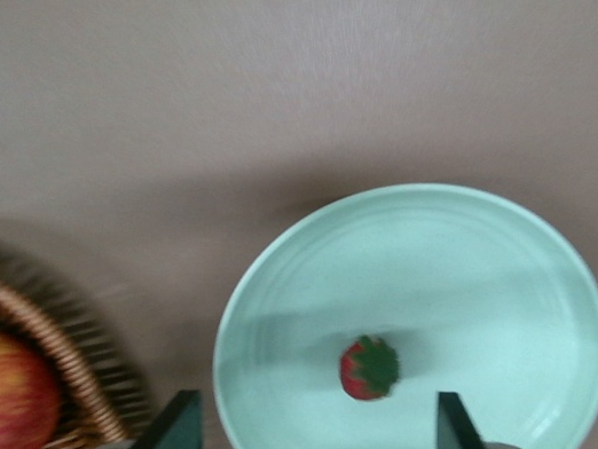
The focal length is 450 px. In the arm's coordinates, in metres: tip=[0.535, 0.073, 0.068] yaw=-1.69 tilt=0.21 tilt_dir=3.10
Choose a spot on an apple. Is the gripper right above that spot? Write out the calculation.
Apple: pixel (12, 399)
Spot straight below the gripper: (324, 317)
Gap right in the image: about -0.132 m
Gap up in the image: about -0.010 m
Image right, in the arm's axes = (cos(yaw), sin(yaw)) = (cos(-1.69), sin(-1.69)) = (-0.119, -0.993)
Image up, in the arm's axes = (-sin(yaw), cos(yaw)) = (0.993, -0.119)
Move = gap right * image right + gap up * image up = -0.132 * (-0.119, -0.993) + (-0.010) * (0.993, -0.119) = (0.006, 0.132) m
Goal = tip + move = (0.535, 0.073) + (0.006, 0.132) = (0.541, 0.205) m
Length of the move = sqrt(0.006^2 + 0.132^2) = 0.132 m
Lined up (within 0.02 m)? 0.132 >= 0.02, so no
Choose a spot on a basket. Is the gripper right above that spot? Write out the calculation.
Basket: pixel (57, 336)
Spot straight below the gripper: (324, 317)
Gap right in the image: about -0.120 m
Gap up in the image: about 0.009 m (measured parallel to the ground, though from here the point appears below the landing spot)
Image right, in the arm's axes = (cos(yaw), sin(yaw)) = (cos(-1.69), sin(-1.69)) = (-0.119, -0.993)
Image up, in the arm's axes = (-sin(yaw), cos(yaw)) = (0.993, -0.119)
Move = gap right * image right + gap up * image up = -0.120 * (-0.119, -0.993) + 0.009 * (0.993, -0.119) = (0.023, 0.118) m
Goal = tip + move = (0.535, 0.073) + (0.023, 0.118) = (0.558, 0.191) m
Length of the move = sqrt(0.023^2 + 0.118^2) = 0.120 m
Lined up (within 0.02 m)? 0.120 >= 0.02, so no
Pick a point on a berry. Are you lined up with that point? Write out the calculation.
Berry: pixel (369, 368)
Spot straight below the gripper: (324, 317)
Gap right in the image: about 0.022 m
Gap up in the image: about -0.015 m
Image right, in the arm's axes = (cos(yaw), sin(yaw)) = (cos(-1.69), sin(-1.69)) = (-0.119, -0.993)
Image up, in the arm's axes = (-sin(yaw), cos(yaw)) = (0.993, -0.119)
Move = gap right * image right + gap up * image up = 0.022 * (-0.119, -0.993) + (-0.015) * (0.993, -0.119) = (-0.018, -0.020) m
Goal = tip + move = (0.535, 0.073) + (-0.018, -0.020) = (0.517, 0.053) m
Length of the move = sqrt((-0.018)^2 + (-0.020)^2) = 0.027 m
Lined up (within 0.02 m)? 0.027 >= 0.02, so no
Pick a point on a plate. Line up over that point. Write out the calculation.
Plate: pixel (516, 267)
Spot straight below the gripper: (324, 317)
Gap right in the image: about 0.098 m
Gap up in the image: about 0.025 m
Image right, in the arm's axes = (cos(yaw), sin(yaw)) = (cos(-1.69), sin(-1.69)) = (-0.119, -0.993)
Image up, in the arm's axes = (-sin(yaw), cos(yaw)) = (0.993, -0.119)
Move = gap right * image right + gap up * image up = 0.098 * (-0.119, -0.993) + 0.025 * (0.993, -0.119) = (0.013, -0.100) m
Goal = tip + move = (0.535, 0.073) + (0.013, -0.100) = (0.548, -0.027) m
Length of the move = sqrt(0.013^2 + (-0.100)^2) = 0.101 m
Lined up to begin with (within 0.02 m)? 0.101 >= 0.02, so no
